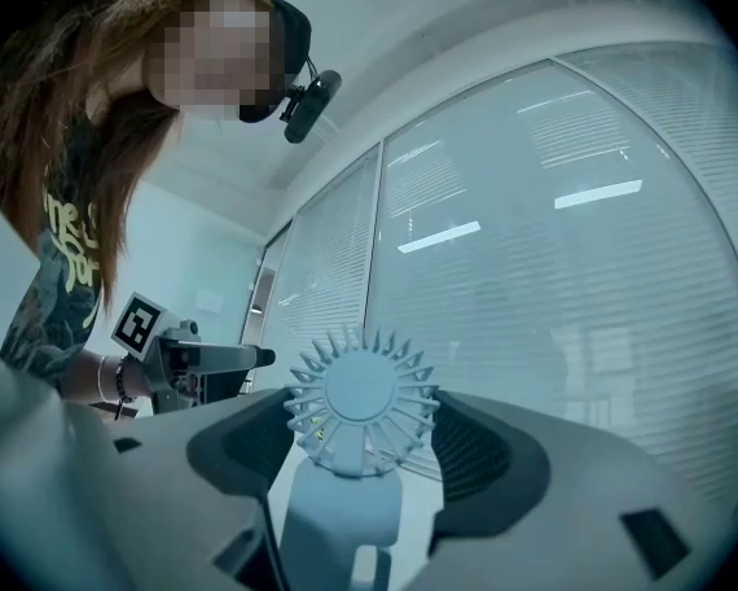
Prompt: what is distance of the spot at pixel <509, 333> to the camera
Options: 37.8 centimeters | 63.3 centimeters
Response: 37.8 centimeters

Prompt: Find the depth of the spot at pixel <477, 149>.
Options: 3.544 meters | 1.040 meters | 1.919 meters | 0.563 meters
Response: 0.563 meters

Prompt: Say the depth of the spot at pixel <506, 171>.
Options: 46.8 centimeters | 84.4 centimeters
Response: 46.8 centimeters

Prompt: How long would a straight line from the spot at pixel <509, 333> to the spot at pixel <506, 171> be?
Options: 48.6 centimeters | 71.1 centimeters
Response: 48.6 centimeters

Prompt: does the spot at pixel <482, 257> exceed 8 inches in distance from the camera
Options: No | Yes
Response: Yes

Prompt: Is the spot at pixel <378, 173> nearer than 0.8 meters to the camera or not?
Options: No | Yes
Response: No

